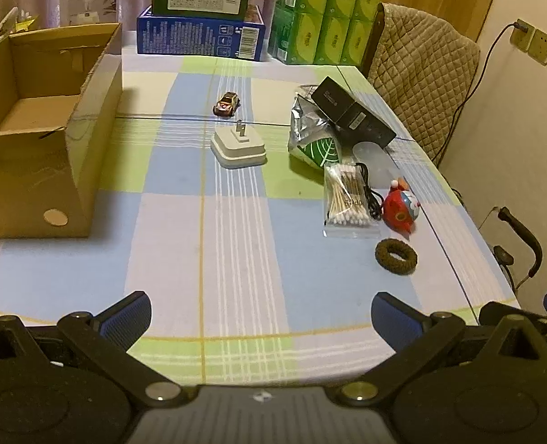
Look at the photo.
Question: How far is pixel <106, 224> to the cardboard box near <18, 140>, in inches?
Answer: About 5.4in apart.

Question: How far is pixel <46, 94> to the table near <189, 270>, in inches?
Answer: About 17.6in apart.

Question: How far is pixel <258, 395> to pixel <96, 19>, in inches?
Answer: About 31.1in apart.

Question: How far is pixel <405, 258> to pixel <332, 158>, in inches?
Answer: About 6.5in apart.

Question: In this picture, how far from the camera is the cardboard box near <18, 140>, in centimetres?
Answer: 20.5cm from the camera.

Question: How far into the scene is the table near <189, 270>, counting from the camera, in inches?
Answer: Somewhere near 12.1in.

